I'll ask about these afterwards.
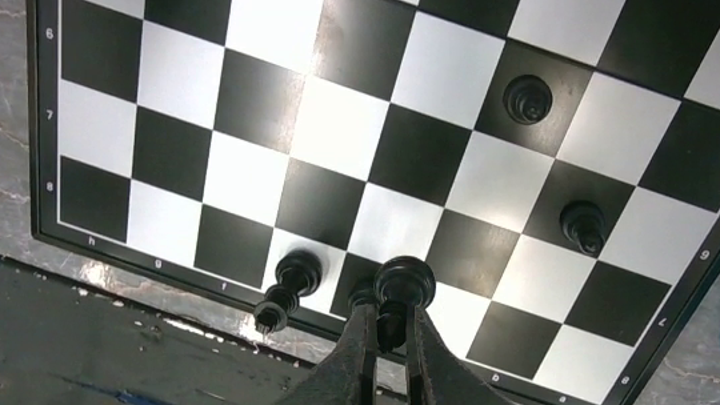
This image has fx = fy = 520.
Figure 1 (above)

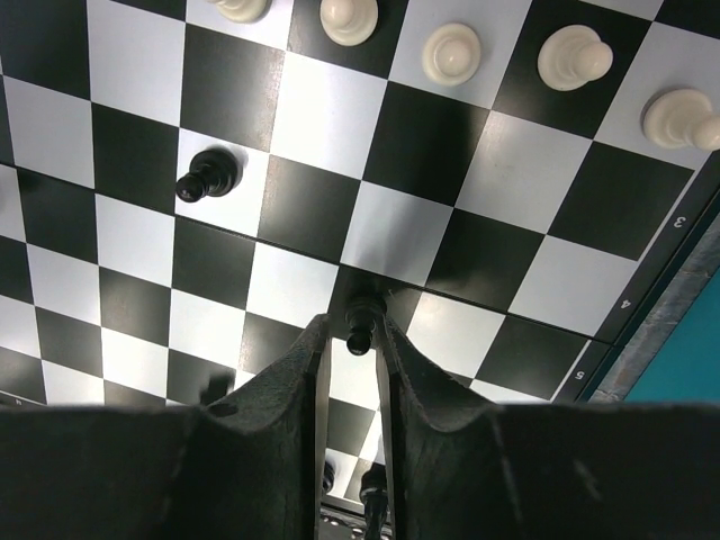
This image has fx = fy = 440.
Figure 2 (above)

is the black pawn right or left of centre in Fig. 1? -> right
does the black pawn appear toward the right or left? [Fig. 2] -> left
